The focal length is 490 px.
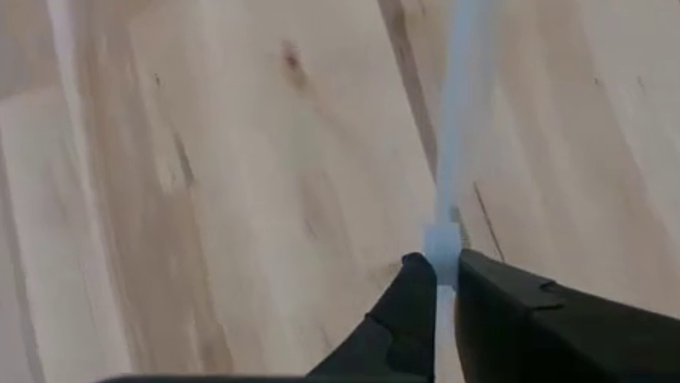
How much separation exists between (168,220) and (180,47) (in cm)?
9.1

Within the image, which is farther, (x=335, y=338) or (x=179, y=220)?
(x=179, y=220)

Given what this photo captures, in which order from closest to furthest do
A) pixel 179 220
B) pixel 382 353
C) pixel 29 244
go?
1. pixel 382 353
2. pixel 179 220
3. pixel 29 244

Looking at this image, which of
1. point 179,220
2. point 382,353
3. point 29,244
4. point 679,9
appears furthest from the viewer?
point 29,244

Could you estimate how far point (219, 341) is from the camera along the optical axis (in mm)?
244

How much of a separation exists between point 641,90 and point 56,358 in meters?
0.315

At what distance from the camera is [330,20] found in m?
0.246

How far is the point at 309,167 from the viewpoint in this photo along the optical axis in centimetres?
24.1

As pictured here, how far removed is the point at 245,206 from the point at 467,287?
178 millimetres

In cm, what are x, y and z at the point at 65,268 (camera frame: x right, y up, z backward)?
(-14.3, -4.0, -27.0)

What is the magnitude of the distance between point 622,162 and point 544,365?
0.178 metres

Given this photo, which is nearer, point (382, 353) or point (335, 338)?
point (382, 353)

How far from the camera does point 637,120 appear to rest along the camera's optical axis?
0.664 ft

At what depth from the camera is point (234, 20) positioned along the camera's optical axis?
259 millimetres

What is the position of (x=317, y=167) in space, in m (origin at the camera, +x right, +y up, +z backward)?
(-0.010, 0.012, -0.240)

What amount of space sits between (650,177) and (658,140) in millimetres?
17

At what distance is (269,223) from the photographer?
24.3 centimetres

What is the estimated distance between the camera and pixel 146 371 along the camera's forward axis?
252 millimetres

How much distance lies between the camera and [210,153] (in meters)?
0.255

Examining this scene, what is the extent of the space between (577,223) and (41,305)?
0.894 feet

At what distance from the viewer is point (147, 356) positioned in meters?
0.253

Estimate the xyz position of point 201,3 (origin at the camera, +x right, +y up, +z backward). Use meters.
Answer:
(-0.072, 0.099, -0.265)
